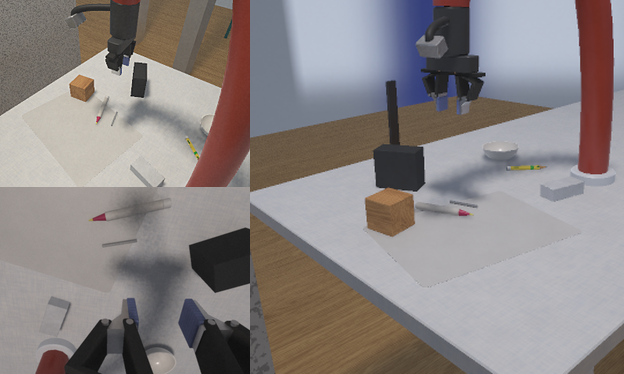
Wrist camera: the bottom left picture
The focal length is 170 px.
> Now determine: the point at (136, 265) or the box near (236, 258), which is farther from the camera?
point at (136, 265)
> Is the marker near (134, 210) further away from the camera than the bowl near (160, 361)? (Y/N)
N
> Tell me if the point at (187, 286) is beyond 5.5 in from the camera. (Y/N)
Y
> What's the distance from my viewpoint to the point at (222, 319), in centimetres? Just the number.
39.7
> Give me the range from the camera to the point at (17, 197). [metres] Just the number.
0.244
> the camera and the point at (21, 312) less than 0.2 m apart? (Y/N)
N
